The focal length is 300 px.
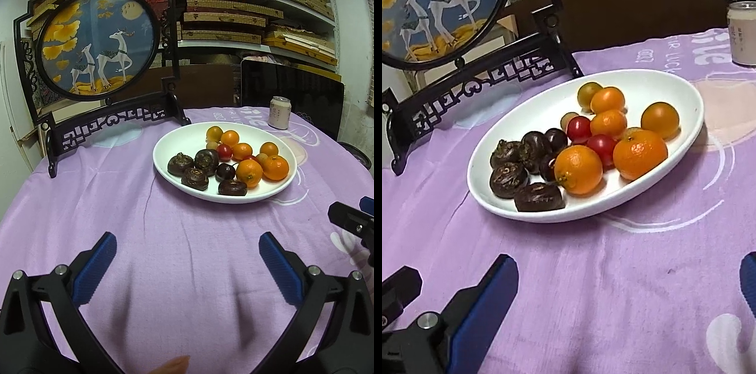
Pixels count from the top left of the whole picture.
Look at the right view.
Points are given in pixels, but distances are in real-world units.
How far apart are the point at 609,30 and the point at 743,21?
0.841 m

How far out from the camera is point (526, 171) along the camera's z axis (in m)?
0.305

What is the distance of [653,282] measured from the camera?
186 mm

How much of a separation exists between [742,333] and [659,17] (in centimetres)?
109.8

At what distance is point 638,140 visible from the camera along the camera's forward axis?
0.235m

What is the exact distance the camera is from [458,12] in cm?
42.8

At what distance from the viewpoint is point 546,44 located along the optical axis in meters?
0.496

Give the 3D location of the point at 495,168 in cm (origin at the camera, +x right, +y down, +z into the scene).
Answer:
(-8.1, -2.0, 32.8)

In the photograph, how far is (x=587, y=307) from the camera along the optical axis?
192 millimetres

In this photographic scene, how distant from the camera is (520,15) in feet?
3.614

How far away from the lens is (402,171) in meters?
0.509

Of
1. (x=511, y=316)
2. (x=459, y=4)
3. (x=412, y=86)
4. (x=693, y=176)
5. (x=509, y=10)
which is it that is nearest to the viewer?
(x=511, y=316)

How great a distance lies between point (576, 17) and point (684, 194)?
1.074 meters

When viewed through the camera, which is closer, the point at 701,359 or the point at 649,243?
the point at 701,359

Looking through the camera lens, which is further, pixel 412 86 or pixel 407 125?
pixel 412 86

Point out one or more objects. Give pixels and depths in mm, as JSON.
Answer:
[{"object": "pale drink can", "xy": [750, 34], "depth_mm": 316}, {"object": "white oval plate", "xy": [675, 89], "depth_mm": 311}]

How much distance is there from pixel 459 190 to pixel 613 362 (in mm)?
279

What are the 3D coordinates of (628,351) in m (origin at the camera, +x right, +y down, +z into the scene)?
(0.031, 0.098, 0.159)
